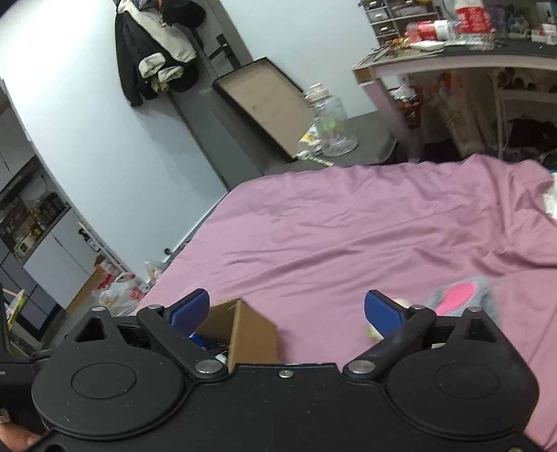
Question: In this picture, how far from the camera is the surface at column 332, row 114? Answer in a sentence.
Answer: That's 68.2 cm.

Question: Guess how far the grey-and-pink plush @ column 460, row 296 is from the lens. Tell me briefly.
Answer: Estimated at 20.7 cm.

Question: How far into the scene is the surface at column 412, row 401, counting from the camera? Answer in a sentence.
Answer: It's 4.1 cm away.

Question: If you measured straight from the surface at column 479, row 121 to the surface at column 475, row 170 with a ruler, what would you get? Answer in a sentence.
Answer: The distance is about 36.2 cm.

